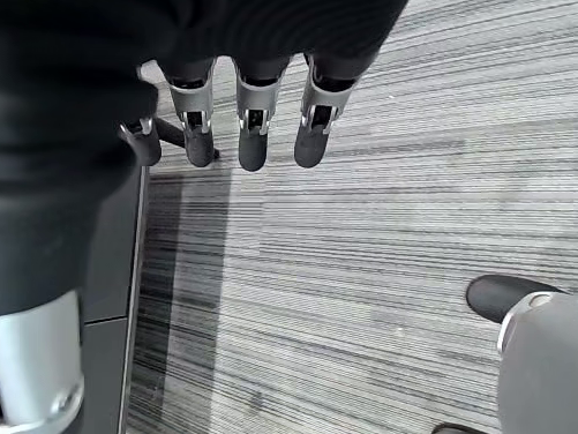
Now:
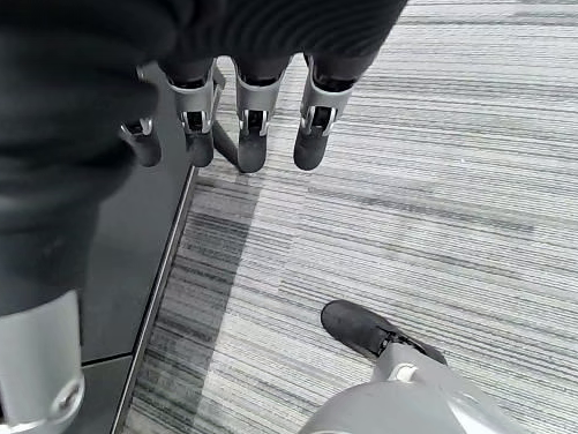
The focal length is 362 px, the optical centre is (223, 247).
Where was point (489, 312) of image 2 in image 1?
[434, 229]
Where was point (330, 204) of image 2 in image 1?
[288, 167]
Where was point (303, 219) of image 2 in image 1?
[271, 185]
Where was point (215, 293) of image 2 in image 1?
[212, 267]
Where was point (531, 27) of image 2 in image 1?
out of view
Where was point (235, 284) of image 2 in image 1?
[225, 255]
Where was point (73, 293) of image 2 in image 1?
on the gripper
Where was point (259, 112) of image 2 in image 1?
on the gripper
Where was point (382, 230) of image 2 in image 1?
[333, 178]
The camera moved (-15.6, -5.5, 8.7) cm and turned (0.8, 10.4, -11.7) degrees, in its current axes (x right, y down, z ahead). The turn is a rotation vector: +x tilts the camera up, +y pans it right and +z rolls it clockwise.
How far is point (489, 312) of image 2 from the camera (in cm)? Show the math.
In image 1: (434, 229)
Lens distortion: small
Without the rotation = (434, 229) rotated by (-0.8, -10.4, 11.7) degrees = (353, 269)
Parallax in x = 353 − 489 = -136 px
Pixels from centre = 353 − 223 = 130 px
Depth = (focal length × move right − pixels from centre × move ahead) / parallax = (362 × (-15.6) − 130 × 8.7) / (-136) = (-5647.2 − 1131) / (-136) = -6778.2 / (-136) = 49.8 cm
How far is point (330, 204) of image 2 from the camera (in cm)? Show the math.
In image 1: (288, 167)
Lens distortion: small
Without the rotation = (288, 167) rotated by (-0.8, -10.4, 11.7) degrees = (236, 182)
Parallax in x = 236 − 330 = -94 px
Pixels from centre = 236 − 223 = 13 px
Depth = (focal length × move right − pixels from centre × move ahead) / parallax = (362 × (-15.6) − 13 × 8.7) / (-94) = (-5647.2 − 113.1) / (-94) = -5760.3 / (-94) = 61.3 cm
